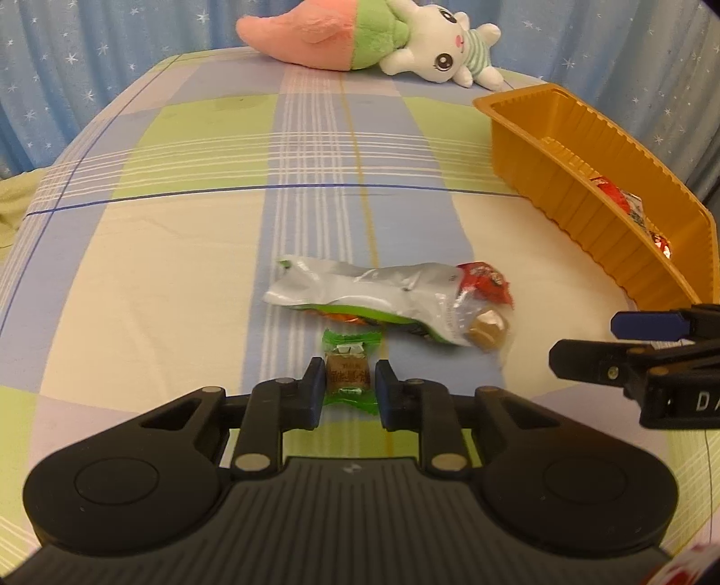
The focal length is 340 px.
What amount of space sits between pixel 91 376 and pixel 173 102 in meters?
0.345

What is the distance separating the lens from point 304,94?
1.141ft

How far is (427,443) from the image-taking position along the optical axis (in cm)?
6.7

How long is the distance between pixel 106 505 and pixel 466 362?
7.14 inches

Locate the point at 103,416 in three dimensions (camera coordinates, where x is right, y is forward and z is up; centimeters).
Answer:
(-14.3, 14.3, -7.5)

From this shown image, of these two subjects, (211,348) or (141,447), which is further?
(211,348)

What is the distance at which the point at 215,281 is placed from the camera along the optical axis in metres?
0.200

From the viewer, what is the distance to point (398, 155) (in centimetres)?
28.6

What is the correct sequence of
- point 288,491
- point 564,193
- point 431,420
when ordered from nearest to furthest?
point 288,491, point 431,420, point 564,193

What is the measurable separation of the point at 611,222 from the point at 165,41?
0.788 metres

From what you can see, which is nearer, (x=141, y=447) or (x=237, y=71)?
(x=141, y=447)

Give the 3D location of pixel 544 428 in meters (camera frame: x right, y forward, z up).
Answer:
(0.046, 0.065, -0.034)

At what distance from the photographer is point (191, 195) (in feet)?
0.793

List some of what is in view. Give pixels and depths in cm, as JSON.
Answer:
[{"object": "silver snack bag", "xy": [364, 295], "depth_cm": 17.7}, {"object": "green-wrapped candy", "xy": [348, 377], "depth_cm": 15.1}, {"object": "red candy", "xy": [486, 279], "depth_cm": 19.7}]

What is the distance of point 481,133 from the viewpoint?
330 mm

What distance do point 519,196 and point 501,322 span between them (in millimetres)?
149

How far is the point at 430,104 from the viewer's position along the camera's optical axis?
1.175 ft

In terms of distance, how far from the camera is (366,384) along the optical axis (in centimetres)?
15.0
